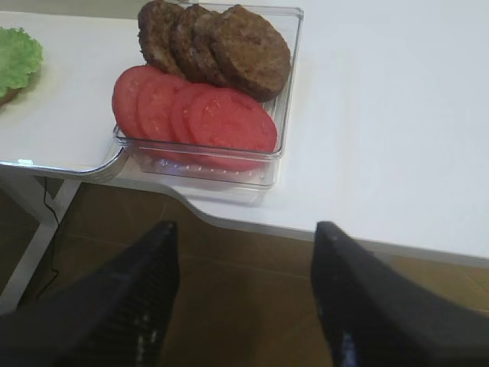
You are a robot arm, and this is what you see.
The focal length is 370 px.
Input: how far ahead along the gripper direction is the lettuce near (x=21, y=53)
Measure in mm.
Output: Close to 305 mm.
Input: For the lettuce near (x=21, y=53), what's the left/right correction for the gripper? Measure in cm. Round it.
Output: 23 cm left or so.
